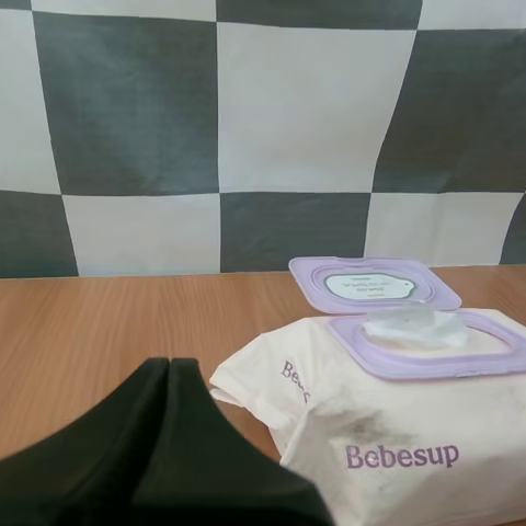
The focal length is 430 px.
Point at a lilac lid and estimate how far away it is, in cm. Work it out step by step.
Location: (339, 285)
Opposite edges: (299, 284), (446, 284)
Size in pixels = 446 - 299 = 147 px
Real size ≈ 10.1 cm
Distance = focal length · real size / size in pixels = 430 · 10.1 / 147 = 29.5 cm
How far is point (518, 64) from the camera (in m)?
0.344
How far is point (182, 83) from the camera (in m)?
0.369
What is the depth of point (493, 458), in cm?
18.6
